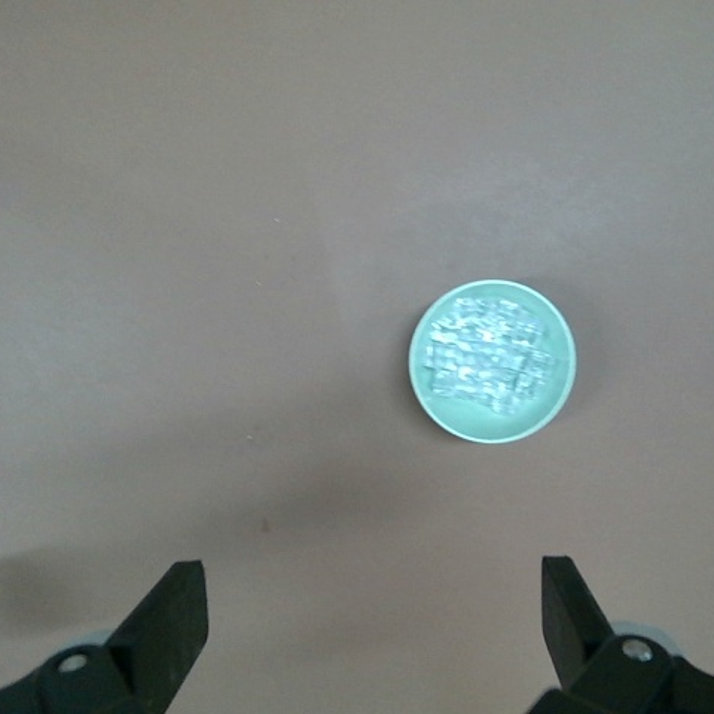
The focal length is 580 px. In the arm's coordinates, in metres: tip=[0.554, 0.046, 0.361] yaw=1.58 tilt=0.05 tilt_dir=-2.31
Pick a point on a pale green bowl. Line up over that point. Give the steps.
Pale green bowl: pixel (430, 402)
Where the gripper would land: (413, 392)
Error right in the image: about 0.016 m
Error up in the image: about -0.003 m
Image right, in the arm's axes = (cos(yaw), sin(yaw)) = (cos(1.58), sin(1.58)) = (-0.009, 1.000)
Image up, in the arm's axes = (-sin(yaw), cos(yaw)) = (-1.000, -0.009)
Move = error right * image right + error up * image up = 0.016 * (-0.009, 1.000) + (-0.003) * (-1.000, -0.009) = (0.003, 0.016) m
Target = tip + move = (0.554, 0.046) + (0.003, 0.016) = (0.557, 0.062) m
Distance to move = sqrt(0.003^2 + 0.016^2) = 0.016 m
Already lined up (within 0.02 m)? 0.016 < 0.02, so yes
